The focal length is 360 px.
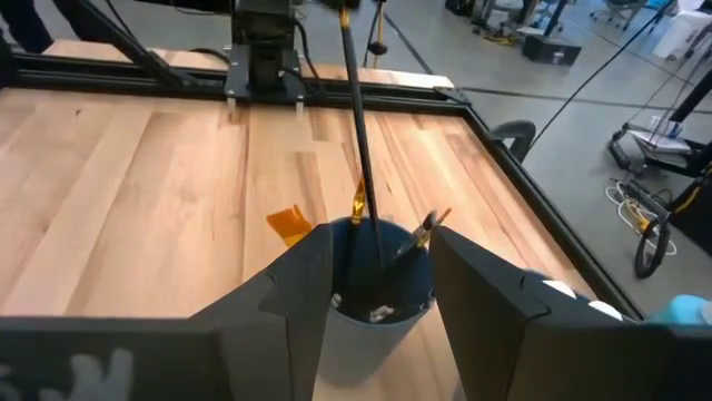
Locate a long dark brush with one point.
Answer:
(358, 134)

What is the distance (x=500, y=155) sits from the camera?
0.577m

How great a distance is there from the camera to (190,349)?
0.034 metres

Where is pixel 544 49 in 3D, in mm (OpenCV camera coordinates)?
(1951, -1556, 3637)

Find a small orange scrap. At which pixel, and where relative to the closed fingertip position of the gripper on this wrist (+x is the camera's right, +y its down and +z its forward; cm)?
(287, 224), offset (-4.4, -0.7, 7.2)

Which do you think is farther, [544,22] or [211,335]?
[544,22]

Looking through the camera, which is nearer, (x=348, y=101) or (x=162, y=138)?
(x=162, y=138)

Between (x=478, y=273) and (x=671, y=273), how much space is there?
220.2cm

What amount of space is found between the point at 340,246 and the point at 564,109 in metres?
3.270

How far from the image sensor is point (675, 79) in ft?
12.427

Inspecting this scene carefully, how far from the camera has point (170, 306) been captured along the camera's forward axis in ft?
1.013

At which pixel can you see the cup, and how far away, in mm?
[373,294], 250 mm

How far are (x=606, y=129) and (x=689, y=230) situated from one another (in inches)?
44.49

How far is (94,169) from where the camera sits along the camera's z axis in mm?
411

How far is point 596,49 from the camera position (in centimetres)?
439.5

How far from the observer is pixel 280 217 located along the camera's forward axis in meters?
0.181

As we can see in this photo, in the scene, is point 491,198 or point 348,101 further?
point 348,101

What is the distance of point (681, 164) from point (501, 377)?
3.029 meters

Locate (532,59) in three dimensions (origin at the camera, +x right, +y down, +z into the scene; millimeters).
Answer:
(1879, -1496, 3746)

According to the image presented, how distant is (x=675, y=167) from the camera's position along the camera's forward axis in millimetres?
2217
